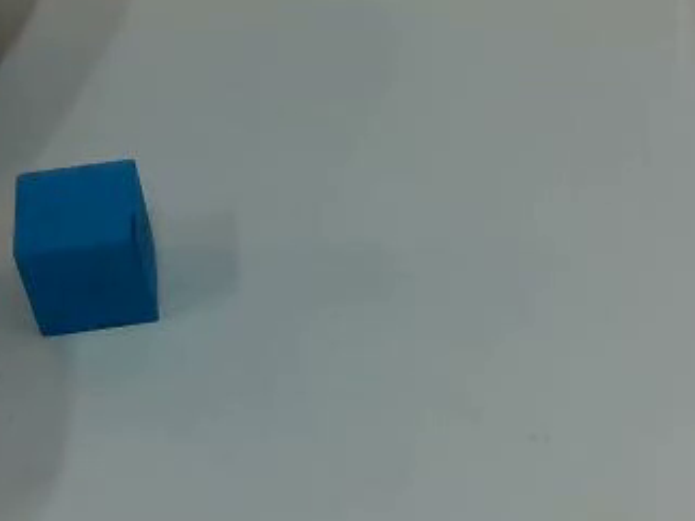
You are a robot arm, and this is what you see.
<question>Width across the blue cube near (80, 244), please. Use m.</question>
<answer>About 0.055 m across.</answer>
